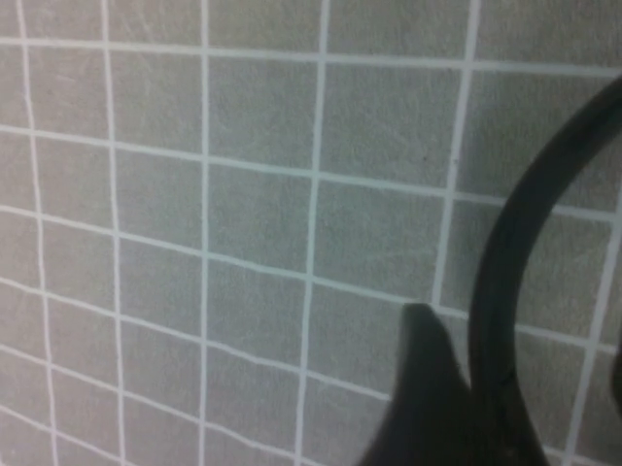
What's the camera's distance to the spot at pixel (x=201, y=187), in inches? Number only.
8.8

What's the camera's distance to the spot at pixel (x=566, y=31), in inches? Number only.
6.1

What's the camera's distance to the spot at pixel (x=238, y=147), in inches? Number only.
8.3

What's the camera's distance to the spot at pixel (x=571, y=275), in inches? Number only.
6.6

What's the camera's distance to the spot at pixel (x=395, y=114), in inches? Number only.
7.2

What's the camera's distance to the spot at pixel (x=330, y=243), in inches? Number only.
8.0

